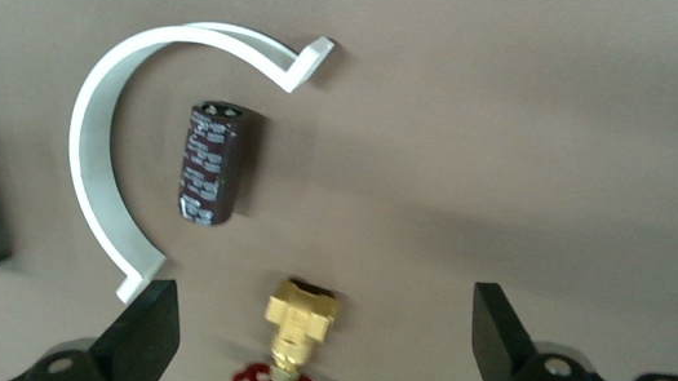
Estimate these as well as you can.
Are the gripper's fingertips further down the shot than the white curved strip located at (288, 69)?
yes

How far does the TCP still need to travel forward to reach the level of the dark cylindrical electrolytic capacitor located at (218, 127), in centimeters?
8.8 centimeters

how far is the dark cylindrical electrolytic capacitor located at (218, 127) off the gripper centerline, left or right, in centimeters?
left by 5.8 centimeters

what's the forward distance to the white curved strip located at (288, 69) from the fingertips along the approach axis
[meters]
0.081 meters

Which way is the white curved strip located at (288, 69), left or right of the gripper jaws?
left

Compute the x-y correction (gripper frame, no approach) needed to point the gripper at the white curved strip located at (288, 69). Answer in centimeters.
left by 2.2 centimeters, then up by 8.0 centimeters

